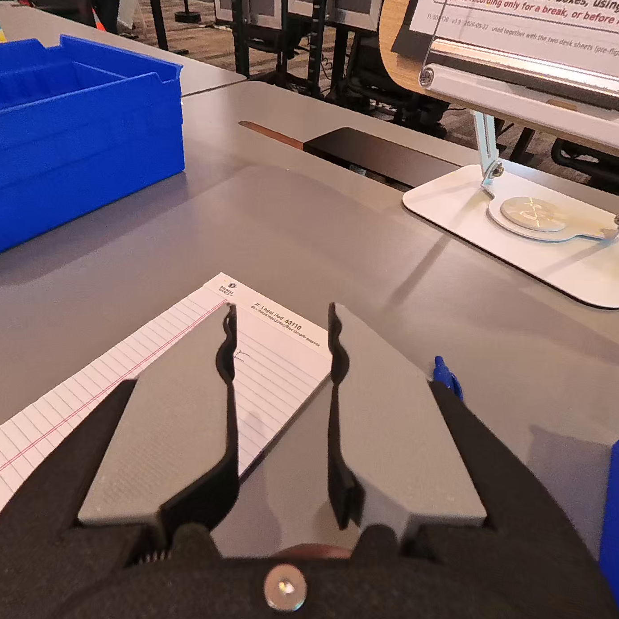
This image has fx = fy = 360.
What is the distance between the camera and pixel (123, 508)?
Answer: roughly 2.3 in
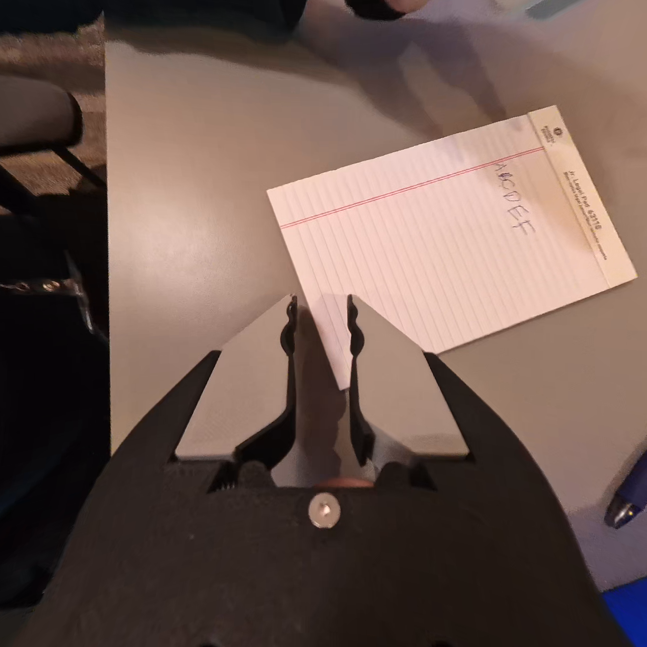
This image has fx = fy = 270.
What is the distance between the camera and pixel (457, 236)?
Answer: roughly 6.8 in
